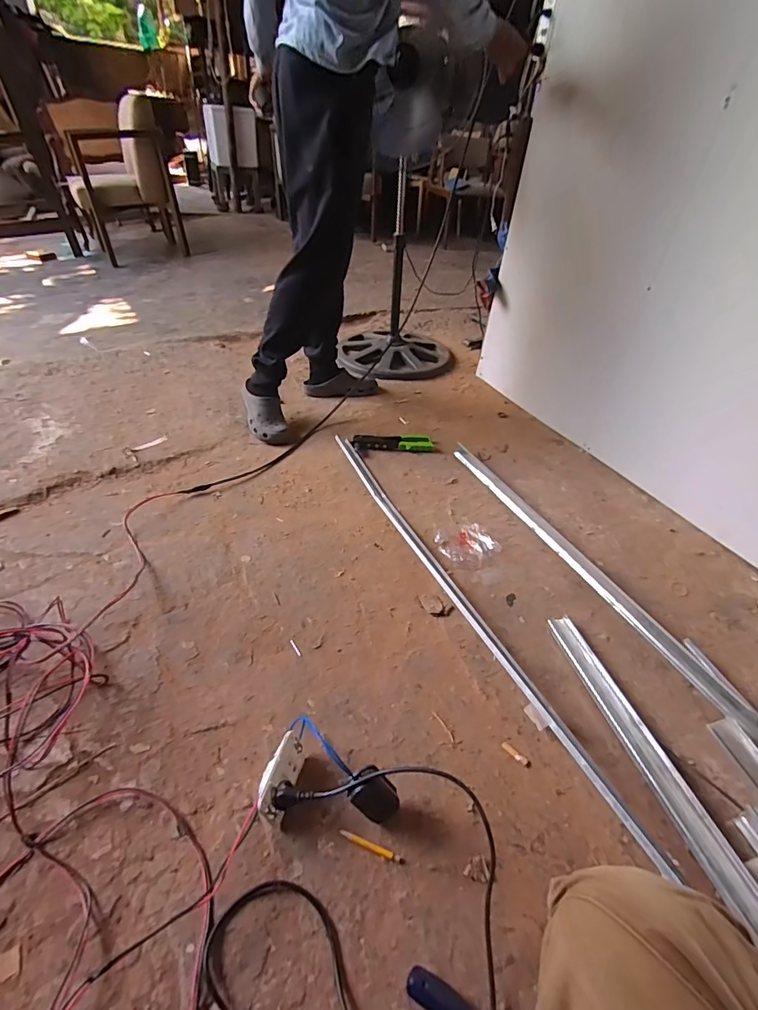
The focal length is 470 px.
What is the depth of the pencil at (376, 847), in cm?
64.4
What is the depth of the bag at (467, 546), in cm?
110.9
